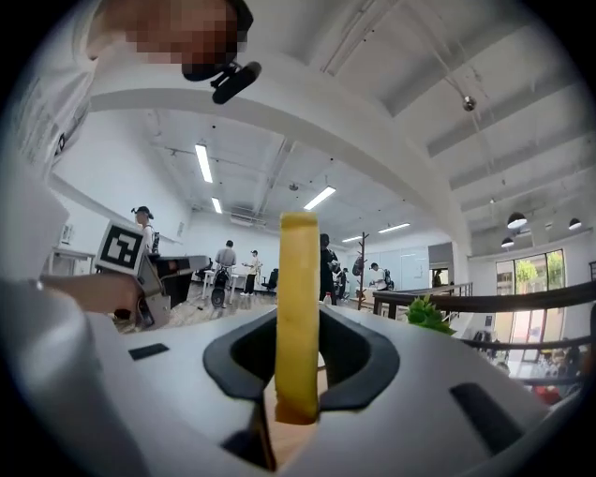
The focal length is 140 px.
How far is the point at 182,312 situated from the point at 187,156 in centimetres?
359.2

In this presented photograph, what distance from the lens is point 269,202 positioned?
5248 millimetres

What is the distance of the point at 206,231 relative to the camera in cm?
559.0

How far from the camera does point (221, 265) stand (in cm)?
310.9

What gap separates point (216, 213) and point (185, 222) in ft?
4.585

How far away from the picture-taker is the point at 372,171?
4.108 feet

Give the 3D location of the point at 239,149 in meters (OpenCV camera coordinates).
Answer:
(-1.302, -1.955, 2.690)

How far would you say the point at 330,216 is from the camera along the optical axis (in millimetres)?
5999

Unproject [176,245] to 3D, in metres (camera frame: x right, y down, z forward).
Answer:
(-4.852, 0.316, 4.687)

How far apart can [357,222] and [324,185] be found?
9.873ft

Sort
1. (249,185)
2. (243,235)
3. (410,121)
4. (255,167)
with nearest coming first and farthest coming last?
(410,121), (255,167), (249,185), (243,235)

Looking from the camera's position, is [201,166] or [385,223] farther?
[385,223]

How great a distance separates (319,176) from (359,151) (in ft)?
8.968

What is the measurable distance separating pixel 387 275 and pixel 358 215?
2.741m

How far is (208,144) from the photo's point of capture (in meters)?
2.504

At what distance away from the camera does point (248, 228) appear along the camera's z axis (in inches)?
245.60

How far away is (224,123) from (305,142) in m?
2.180

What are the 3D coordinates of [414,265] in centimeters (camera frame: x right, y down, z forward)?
(414.0, 98.8, 411.7)

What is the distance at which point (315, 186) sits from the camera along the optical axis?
4.052 m

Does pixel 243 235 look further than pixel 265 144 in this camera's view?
Yes

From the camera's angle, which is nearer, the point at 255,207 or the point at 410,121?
the point at 410,121

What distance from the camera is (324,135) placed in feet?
3.194

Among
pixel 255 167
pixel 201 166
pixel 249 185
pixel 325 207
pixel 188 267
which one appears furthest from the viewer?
pixel 325 207
